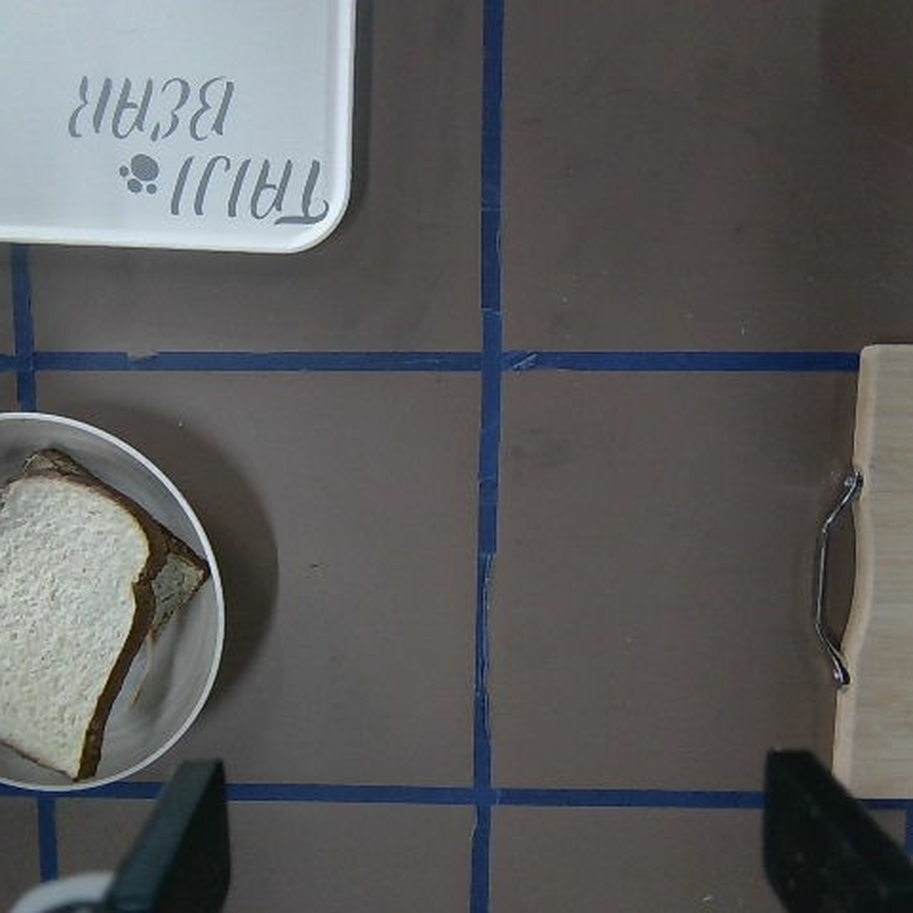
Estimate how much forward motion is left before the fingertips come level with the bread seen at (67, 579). Around 28.7 centimeters forward.
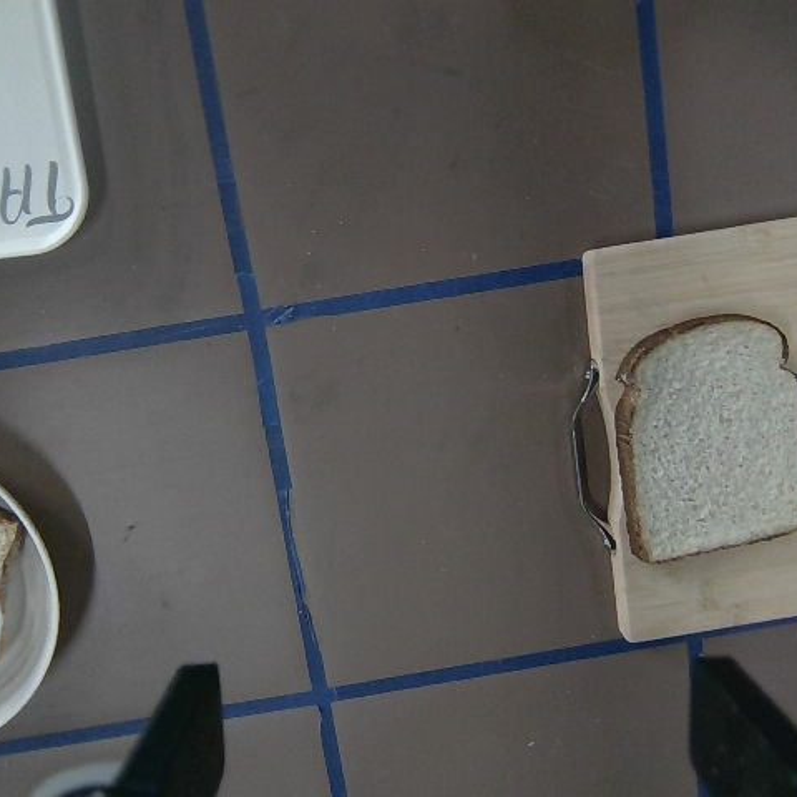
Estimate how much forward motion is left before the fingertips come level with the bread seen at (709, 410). Around 27.3 centimeters forward.
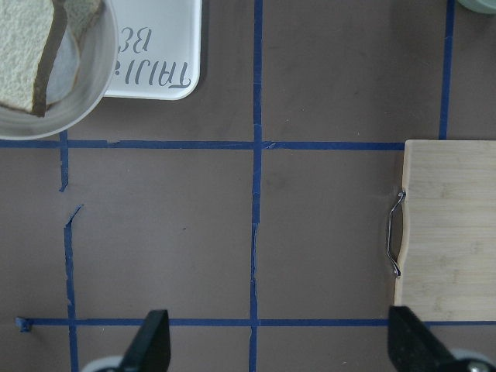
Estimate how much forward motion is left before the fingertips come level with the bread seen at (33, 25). Around 13.1 centimeters forward.
